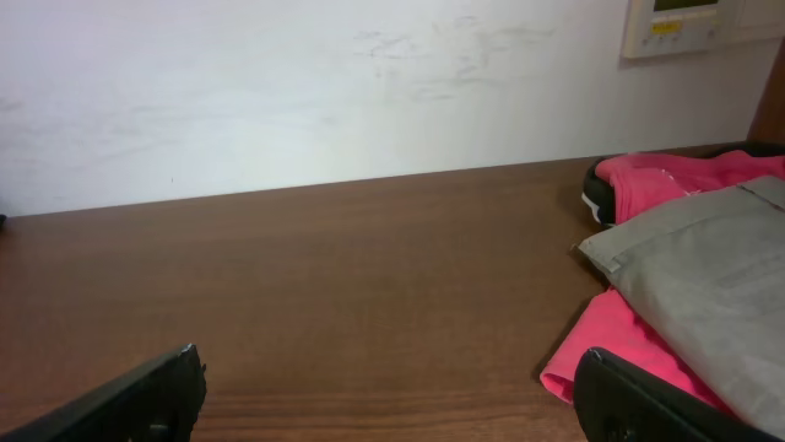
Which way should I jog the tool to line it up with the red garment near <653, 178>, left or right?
Looks like right.
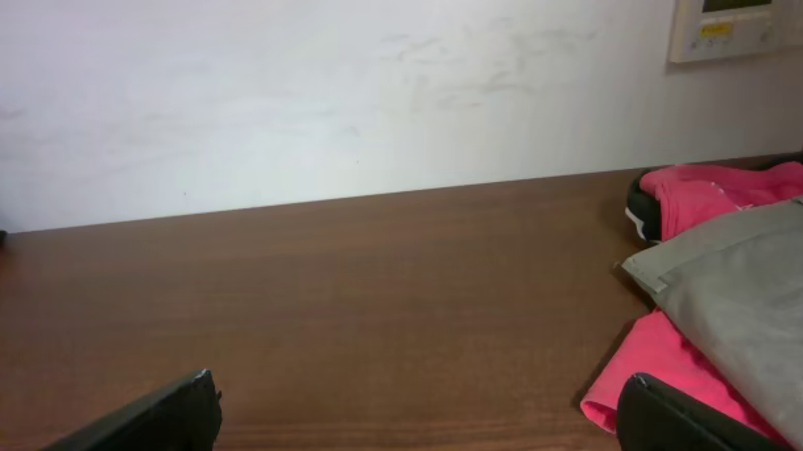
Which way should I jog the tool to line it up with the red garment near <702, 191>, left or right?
Looks like right.
